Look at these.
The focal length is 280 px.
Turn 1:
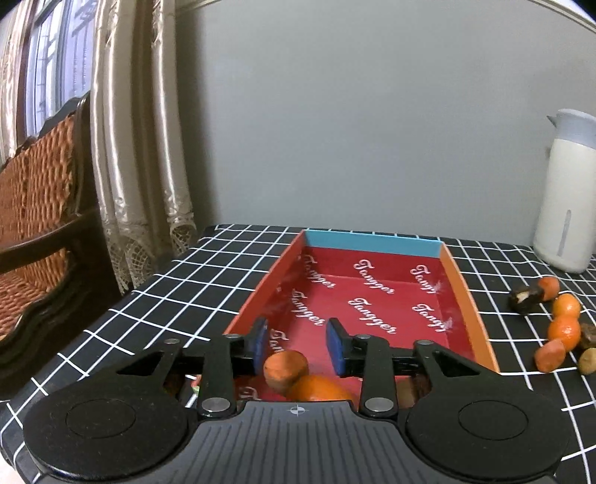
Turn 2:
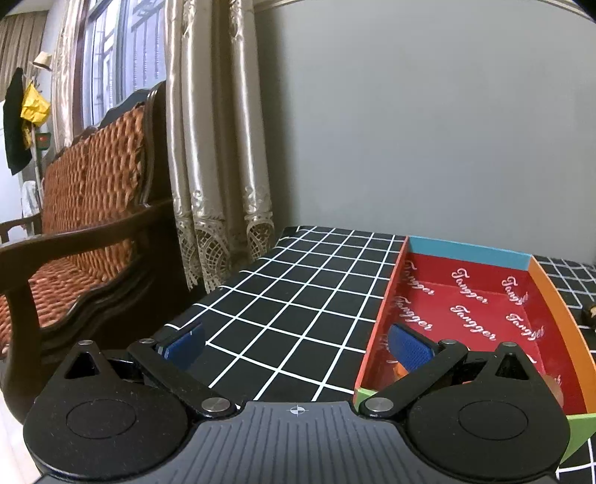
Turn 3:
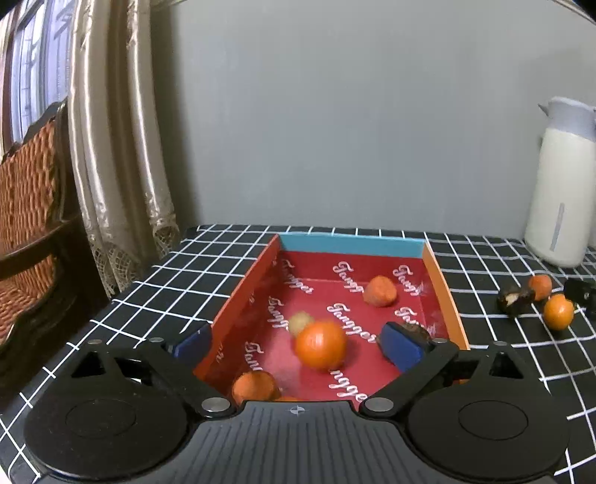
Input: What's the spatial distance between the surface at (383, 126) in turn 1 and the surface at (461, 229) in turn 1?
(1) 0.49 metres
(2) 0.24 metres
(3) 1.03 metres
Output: (2) 0.24 metres
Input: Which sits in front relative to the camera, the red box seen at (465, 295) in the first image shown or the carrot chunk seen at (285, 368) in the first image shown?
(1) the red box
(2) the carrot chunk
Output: (2) the carrot chunk
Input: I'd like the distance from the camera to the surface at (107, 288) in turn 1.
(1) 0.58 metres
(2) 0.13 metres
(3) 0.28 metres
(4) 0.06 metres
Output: (1) 0.58 metres
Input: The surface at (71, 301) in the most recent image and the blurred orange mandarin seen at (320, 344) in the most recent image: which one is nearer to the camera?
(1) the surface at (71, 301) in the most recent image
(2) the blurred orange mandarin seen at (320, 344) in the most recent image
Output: (2) the blurred orange mandarin seen at (320, 344) in the most recent image
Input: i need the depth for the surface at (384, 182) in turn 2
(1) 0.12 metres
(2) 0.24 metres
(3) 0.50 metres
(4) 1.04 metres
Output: (3) 0.50 metres
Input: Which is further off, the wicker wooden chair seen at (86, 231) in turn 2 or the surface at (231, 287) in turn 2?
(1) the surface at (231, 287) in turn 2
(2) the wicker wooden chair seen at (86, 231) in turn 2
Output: (2) the wicker wooden chair seen at (86, 231) in turn 2
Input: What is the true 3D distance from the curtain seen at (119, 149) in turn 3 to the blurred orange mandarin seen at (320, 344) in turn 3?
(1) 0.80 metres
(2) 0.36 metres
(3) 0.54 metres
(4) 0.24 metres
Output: (3) 0.54 metres
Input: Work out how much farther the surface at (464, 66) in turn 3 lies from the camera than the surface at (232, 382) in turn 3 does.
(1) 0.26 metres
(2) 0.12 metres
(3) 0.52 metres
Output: (2) 0.12 metres
